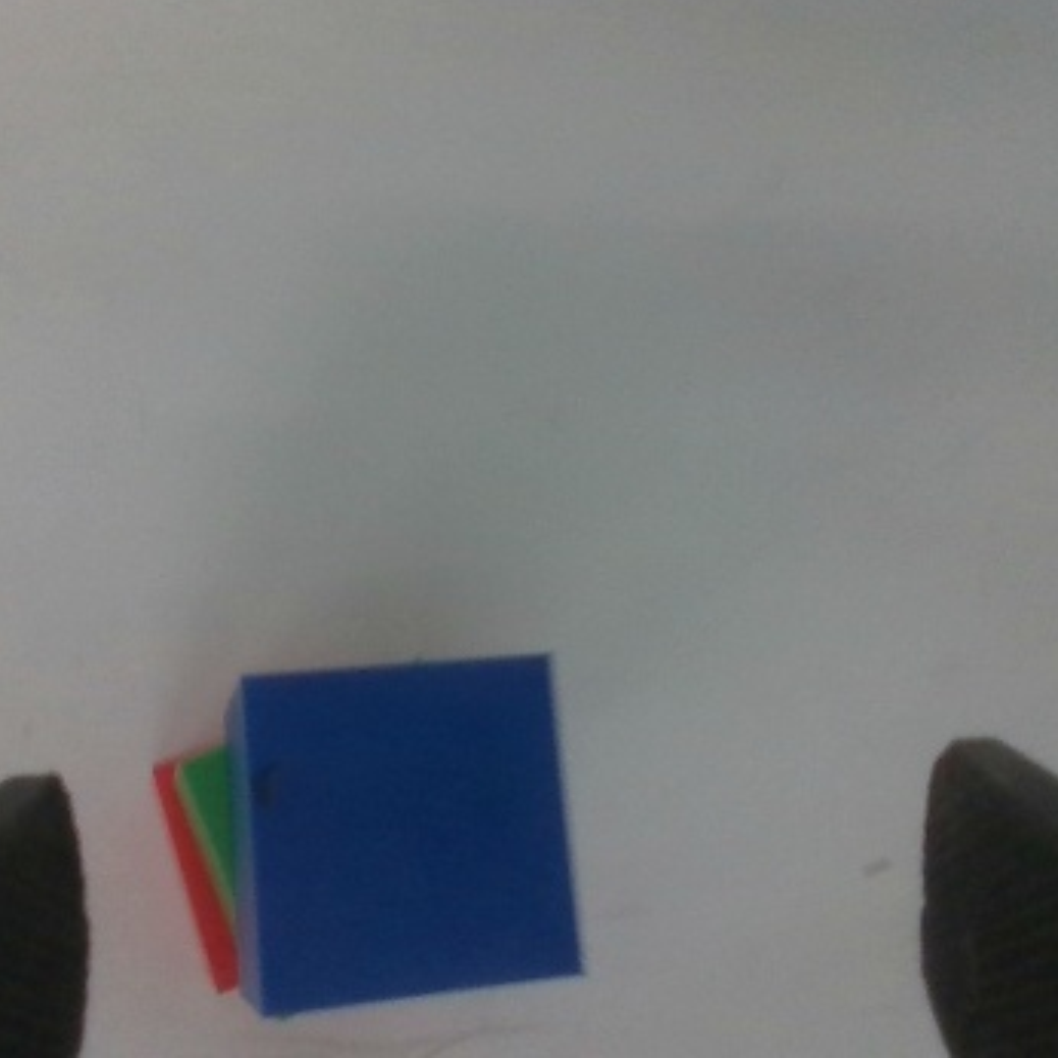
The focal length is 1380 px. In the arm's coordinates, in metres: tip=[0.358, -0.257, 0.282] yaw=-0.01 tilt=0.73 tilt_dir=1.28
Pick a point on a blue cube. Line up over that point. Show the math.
Blue cube: pixel (411, 830)
Spot straight below the gripper: (363, 900)
Error right in the image ≈ 0.007 m
Error up in the image ≈ 0.011 m
Image right, in the arm's axes = (cos(yaw), sin(yaw)) = (cos(-0.01), sin(-0.01)) = (1.000, -0.010)
Image up, in the arm's axes = (-sin(yaw), cos(yaw)) = (0.010, 1.000)
Move = error right × image right + error up × image up = 0.007 × (1.000, -0.010) + 0.011 × (0.010, 1.000) = (0.007, 0.011) m
New position = tip + move = (0.358, -0.257) + (0.007, 0.011) = (0.365, -0.246) m
Length of the move = √(0.007² + 0.011²) = 0.013 m
Lined up before moving (within 0.02 m)? 0.013 < 0.02, so yes
